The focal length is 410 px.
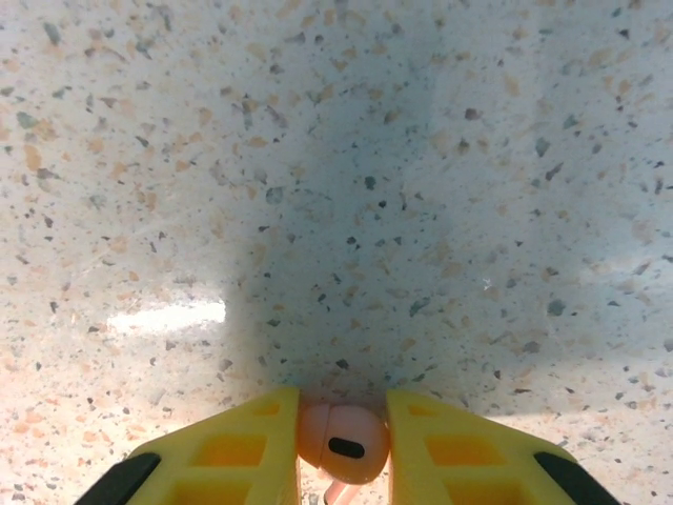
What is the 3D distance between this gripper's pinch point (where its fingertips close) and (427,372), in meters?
0.021

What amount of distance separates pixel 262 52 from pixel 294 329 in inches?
2.09

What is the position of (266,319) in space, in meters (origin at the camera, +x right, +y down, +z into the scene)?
(-0.015, 0.013, 0.086)

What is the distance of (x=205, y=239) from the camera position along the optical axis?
8.0 cm

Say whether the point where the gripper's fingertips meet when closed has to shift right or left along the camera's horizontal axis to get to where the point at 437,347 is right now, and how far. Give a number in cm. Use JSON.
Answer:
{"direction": "right", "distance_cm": 2.0}

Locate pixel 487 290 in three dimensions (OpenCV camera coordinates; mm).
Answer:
(30, 7, 83)

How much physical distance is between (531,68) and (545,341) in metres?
0.054

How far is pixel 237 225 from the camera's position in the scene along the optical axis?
0.258 ft

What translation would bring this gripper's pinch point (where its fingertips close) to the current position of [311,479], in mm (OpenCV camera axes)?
(-8, 21, 10)

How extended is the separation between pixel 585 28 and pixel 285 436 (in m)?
0.083

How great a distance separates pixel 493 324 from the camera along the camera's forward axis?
86 mm

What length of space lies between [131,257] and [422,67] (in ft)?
0.213

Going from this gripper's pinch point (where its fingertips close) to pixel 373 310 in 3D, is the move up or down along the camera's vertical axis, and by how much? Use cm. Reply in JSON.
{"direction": "up", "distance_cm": 2.3}

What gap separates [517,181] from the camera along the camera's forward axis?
75mm

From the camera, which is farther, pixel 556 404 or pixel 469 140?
pixel 556 404

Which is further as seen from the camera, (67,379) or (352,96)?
(67,379)

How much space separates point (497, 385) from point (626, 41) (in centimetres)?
7.0

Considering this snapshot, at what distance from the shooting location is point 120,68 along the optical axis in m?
0.069

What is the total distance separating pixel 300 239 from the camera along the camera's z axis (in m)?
0.080

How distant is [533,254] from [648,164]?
0.025 m

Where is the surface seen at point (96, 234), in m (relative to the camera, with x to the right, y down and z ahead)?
(-0.047, -0.004, 0.080)

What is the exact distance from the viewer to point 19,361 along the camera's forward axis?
0.091 metres

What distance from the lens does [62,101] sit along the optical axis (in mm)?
71

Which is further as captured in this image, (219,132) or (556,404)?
(556,404)

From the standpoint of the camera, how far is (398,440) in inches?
2.70
